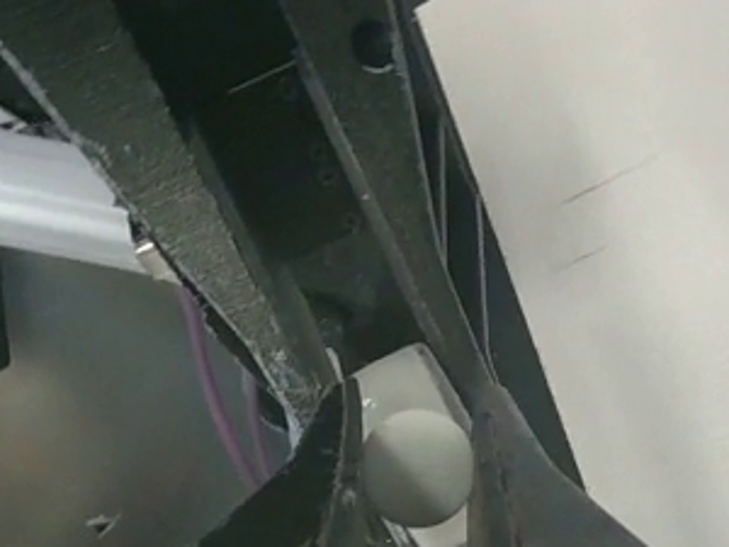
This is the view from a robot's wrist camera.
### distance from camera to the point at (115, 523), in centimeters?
63.4 centimeters

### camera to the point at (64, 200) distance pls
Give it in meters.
0.469 meters

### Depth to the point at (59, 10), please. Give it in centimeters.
16.0 centimeters

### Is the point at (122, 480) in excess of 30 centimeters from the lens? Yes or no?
yes

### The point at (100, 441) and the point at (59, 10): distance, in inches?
21.6 inches

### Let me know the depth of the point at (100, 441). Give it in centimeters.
66.8 centimeters

